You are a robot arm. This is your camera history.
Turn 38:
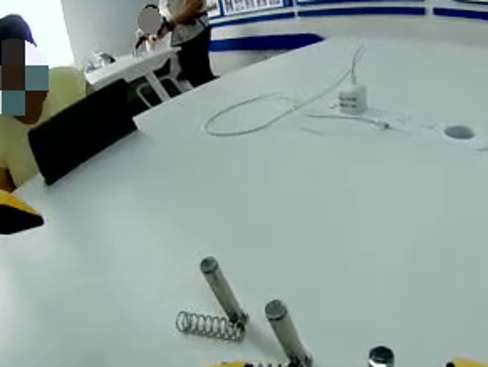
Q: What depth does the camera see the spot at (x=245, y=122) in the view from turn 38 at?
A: about 582 mm
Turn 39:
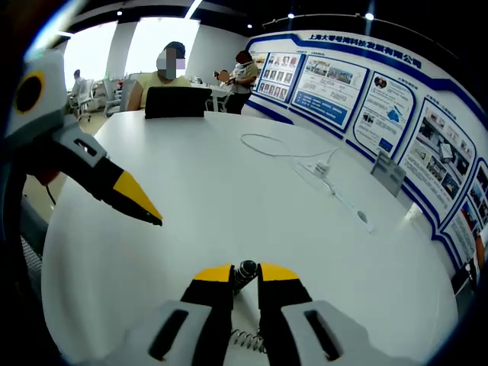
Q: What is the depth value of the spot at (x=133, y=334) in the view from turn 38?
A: about 258 mm
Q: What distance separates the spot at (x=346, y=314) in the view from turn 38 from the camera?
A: about 219 mm
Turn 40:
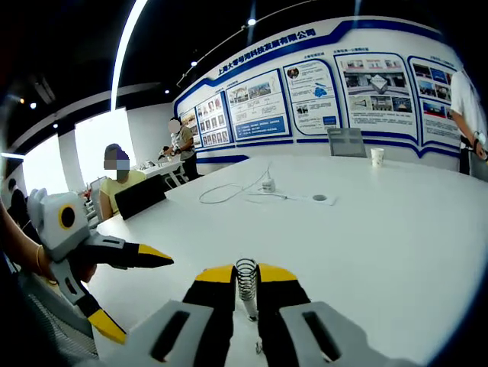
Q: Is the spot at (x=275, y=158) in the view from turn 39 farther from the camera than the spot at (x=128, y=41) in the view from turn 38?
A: no
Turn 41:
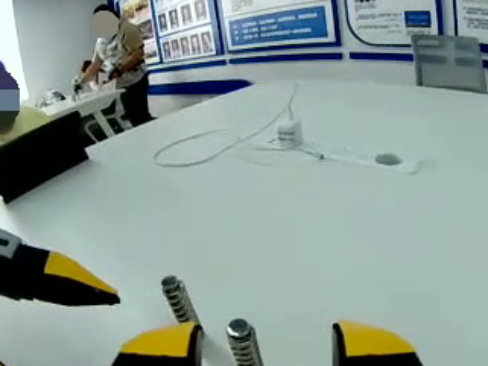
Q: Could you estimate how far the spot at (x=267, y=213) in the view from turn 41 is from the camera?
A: about 356 mm
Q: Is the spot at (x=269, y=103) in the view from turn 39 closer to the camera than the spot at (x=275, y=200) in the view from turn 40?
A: no
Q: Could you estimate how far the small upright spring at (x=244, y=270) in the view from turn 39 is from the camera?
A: about 102 mm
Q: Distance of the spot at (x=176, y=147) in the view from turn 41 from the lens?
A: about 628 mm
